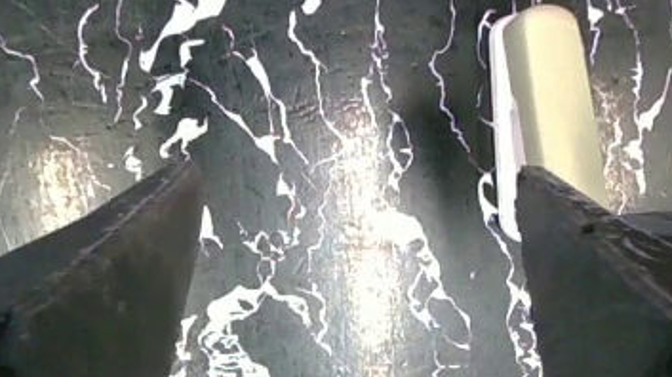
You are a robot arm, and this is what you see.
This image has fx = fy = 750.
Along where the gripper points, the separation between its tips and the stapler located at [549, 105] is 4.4 inches.
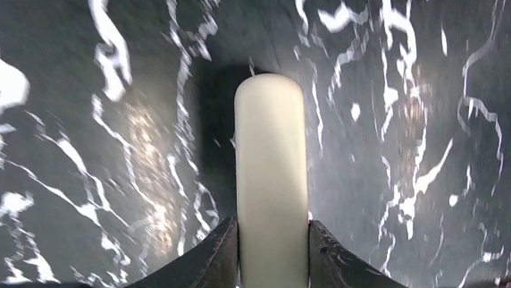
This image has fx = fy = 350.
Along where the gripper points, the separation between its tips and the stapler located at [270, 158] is 0.4 inches.
